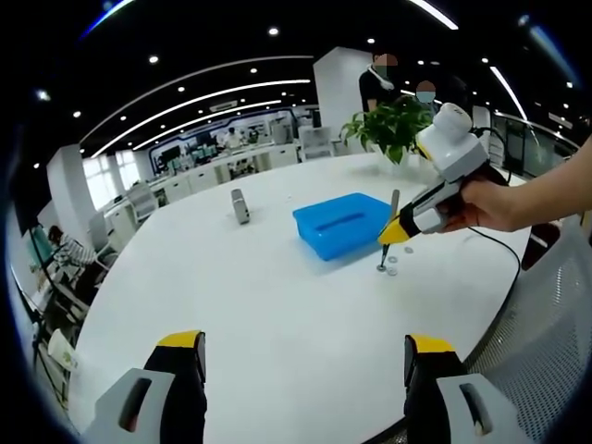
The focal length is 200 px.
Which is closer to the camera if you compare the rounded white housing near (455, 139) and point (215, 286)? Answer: rounded white housing near (455, 139)
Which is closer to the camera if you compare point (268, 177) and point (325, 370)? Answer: point (325, 370)
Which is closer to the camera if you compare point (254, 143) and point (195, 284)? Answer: point (195, 284)
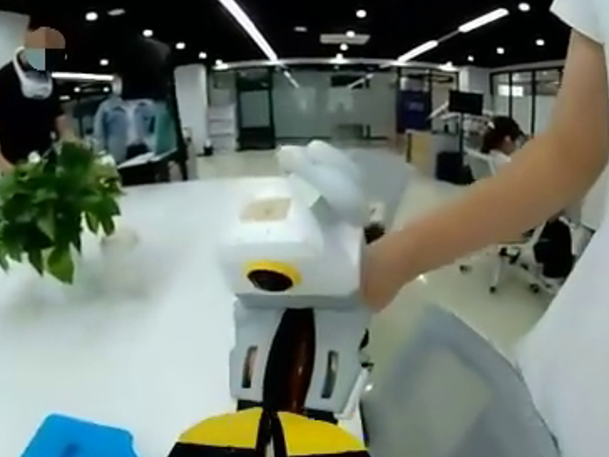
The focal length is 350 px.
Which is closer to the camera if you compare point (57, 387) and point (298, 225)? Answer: point (298, 225)
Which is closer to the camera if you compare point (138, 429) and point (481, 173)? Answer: point (138, 429)
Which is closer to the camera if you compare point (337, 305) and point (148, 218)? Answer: point (337, 305)
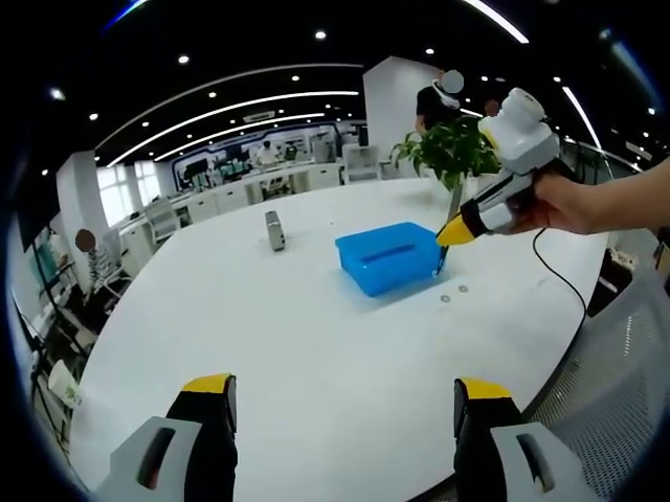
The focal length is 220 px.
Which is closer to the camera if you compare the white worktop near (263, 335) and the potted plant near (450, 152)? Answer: white worktop
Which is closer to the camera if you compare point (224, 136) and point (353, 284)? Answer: point (353, 284)
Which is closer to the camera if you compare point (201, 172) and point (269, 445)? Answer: point (269, 445)
